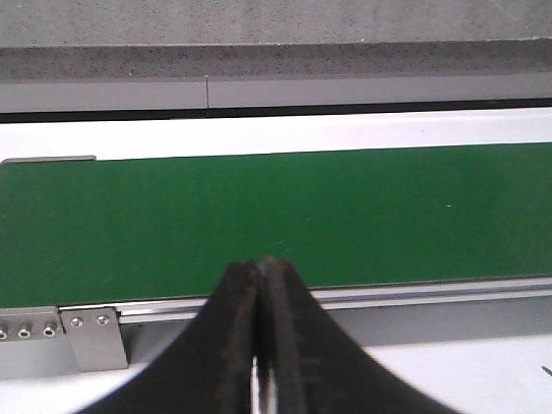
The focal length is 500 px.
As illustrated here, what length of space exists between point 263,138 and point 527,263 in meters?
0.31

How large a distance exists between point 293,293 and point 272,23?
53.1cm

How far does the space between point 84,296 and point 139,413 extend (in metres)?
0.28

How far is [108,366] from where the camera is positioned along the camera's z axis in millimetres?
352

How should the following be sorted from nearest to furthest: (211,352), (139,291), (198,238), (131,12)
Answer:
(211,352)
(139,291)
(198,238)
(131,12)

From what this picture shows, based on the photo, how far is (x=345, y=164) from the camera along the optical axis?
431 millimetres

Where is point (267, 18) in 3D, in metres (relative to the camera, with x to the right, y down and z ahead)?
(-0.010, -0.226, 0.589)

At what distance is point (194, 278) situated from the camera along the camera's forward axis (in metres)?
0.33

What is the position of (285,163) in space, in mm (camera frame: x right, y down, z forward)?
(8, -38, 429)

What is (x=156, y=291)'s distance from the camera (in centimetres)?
32.3

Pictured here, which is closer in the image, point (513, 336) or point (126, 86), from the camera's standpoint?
point (513, 336)

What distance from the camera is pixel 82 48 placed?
0.52 meters

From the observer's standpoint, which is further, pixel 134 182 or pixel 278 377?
pixel 134 182

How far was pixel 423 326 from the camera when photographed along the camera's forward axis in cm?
39.8

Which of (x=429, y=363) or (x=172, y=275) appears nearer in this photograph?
(x=172, y=275)

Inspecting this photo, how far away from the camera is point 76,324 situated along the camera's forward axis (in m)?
0.32

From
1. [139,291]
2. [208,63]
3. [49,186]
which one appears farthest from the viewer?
[208,63]

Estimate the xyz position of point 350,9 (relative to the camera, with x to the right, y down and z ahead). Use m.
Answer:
(0.093, -0.247, 0.617)

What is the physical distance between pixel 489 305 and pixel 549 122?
1.061ft

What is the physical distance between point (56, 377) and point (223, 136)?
1.023ft

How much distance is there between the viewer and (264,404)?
4.02 inches

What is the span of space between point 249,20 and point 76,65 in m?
0.20

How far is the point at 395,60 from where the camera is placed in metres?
0.57
